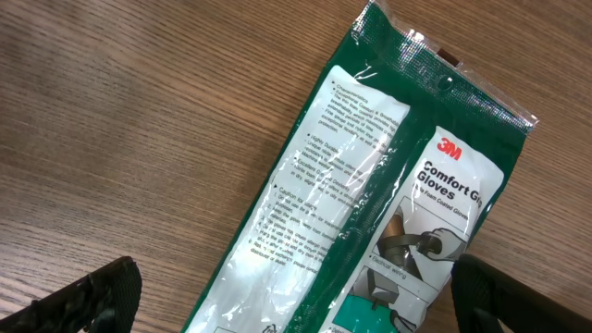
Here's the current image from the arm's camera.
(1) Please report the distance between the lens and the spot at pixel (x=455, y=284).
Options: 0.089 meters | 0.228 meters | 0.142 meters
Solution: 0.089 meters
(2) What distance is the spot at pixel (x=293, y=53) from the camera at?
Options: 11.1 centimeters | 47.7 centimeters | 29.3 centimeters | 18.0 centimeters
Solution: 18.0 centimeters
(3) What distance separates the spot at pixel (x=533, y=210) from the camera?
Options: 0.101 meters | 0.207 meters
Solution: 0.207 meters
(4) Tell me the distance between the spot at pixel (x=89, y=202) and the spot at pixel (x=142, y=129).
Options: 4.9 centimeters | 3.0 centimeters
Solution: 4.9 centimeters
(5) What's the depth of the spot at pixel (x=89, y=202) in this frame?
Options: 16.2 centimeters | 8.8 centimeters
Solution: 16.2 centimeters
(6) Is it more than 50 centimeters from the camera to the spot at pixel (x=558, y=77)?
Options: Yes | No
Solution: No
